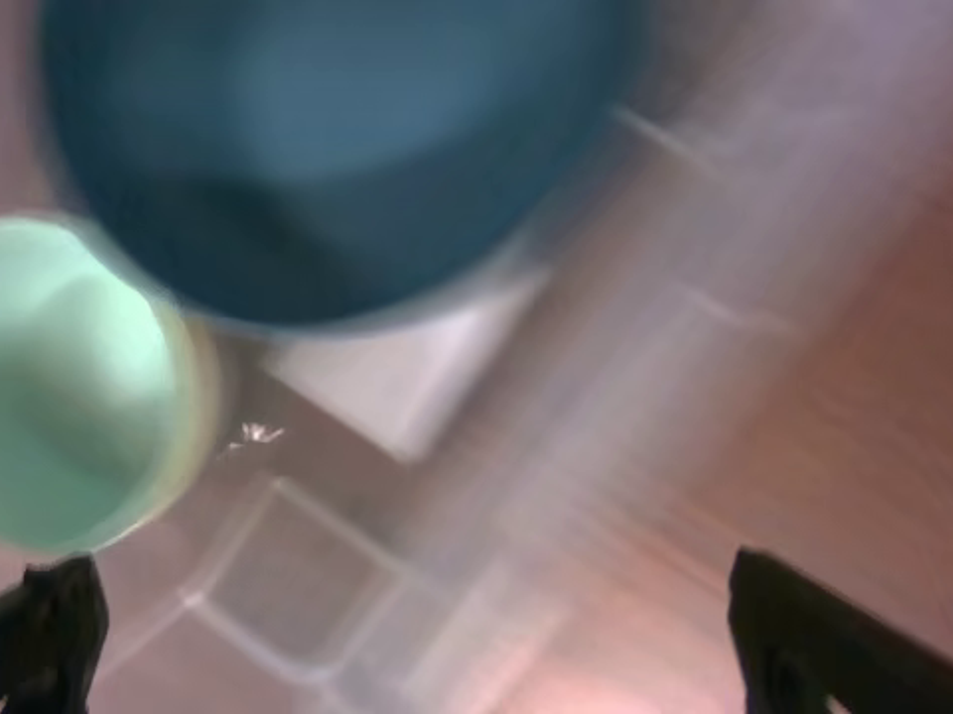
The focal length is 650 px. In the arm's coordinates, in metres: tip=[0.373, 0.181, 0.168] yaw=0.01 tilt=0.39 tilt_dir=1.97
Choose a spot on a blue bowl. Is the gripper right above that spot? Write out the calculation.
Blue bowl: at (316, 147)
Going straight down, the gripper lands at: (468, 411)
Offset right in the image ≈ -0.056 m
Offset up in the image ≈ 0.102 m
Image right, in the arm's axes = (cos(yaw), sin(yaw)) = (cos(0.01), sin(0.01)) = (1.000, 0.010)
Image up, in the arm's axes = (-sin(yaw), cos(yaw)) = (-0.010, 1.000)
Move = offset right * image right + offset up * image up = -0.056 * (1.000, 0.010) + 0.102 * (-0.010, 1.000) = (-0.057, 0.101) m
Target = tip + move = (0.373, 0.181) + (-0.057, 0.101) = (0.316, 0.282) m
Length of the move = sqrt((-0.057)^2 + 0.101^2) = 0.116 m
Lined up (within 0.02 m)? 0.116 >= 0.02, so no
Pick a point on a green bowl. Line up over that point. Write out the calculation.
Green bowl: at (56, 393)
Going straight down, the gripper lands at: (468, 411)
Offset right in the image ≈ -0.172 m
Offset up in the image ≈ 0.005 m
Image right, in the arm's axes = (cos(yaw), sin(yaw)) = (cos(0.01), sin(0.01)) = (1.000, 0.010)
Image up, in the arm's axes = (-sin(yaw), cos(yaw)) = (-0.010, 1.000)
Move = offset right * image right + offset up * image up = -0.172 * (1.000, 0.010) + 0.005 * (-0.010, 1.000) = (-0.172, 0.003) m
Target = tip + move = (0.373, 0.181) + (-0.172, 0.003) = (0.201, 0.184) m
Length of the move = sqrt((-0.172)^2 + 0.003^2) = 0.172 m
Already lined up (within 0.02 m)? 0.172 >= 0.02, so no
